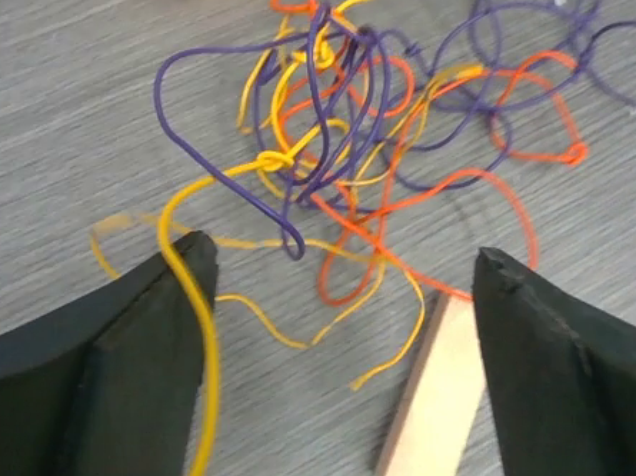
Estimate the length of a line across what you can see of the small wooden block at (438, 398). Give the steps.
Actual size: about 2.7 cm
Edges: (406, 387), (475, 412)
Size in pixels = sqrt((475 - 406)^2 + (412 - 387)^2) = 73 px
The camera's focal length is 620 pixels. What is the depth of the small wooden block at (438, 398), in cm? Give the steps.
Depth = focal length * actual size / size in pixels = 620 * 2.7 / 73 = 22.9 cm
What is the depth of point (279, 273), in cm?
23.9
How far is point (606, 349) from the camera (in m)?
0.082
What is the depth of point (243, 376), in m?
0.228
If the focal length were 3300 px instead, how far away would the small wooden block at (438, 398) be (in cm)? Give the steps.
Depth = focal length * actual size / size in pixels = 3300 * 2.7 / 73 = 122.1 cm
